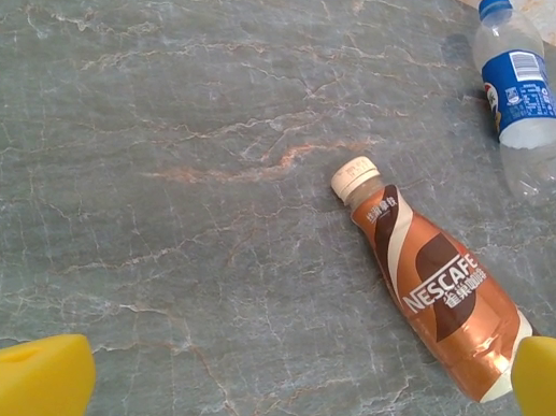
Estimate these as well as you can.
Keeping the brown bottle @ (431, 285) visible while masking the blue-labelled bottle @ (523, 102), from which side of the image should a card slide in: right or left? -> right
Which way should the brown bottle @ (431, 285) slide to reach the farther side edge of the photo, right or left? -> left
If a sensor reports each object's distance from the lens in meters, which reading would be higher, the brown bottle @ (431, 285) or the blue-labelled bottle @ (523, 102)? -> the blue-labelled bottle
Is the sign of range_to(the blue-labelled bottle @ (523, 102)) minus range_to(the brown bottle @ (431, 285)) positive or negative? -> positive
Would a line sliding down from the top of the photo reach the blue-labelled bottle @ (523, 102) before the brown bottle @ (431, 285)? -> yes
